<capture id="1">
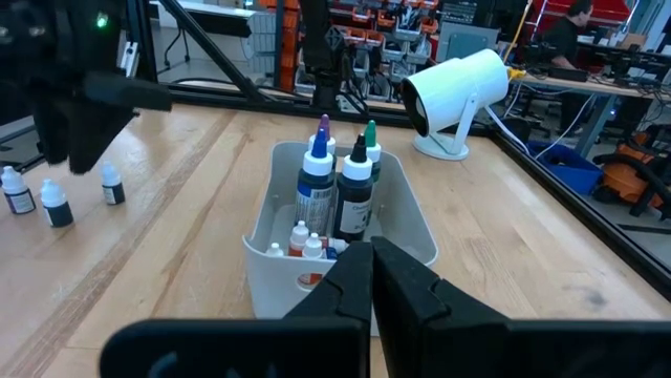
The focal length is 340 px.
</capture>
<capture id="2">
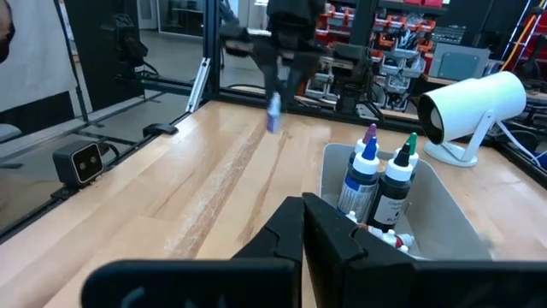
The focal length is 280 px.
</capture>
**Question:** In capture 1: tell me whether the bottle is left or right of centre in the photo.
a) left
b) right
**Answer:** a

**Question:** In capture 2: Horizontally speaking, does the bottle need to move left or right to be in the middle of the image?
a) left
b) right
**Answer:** a

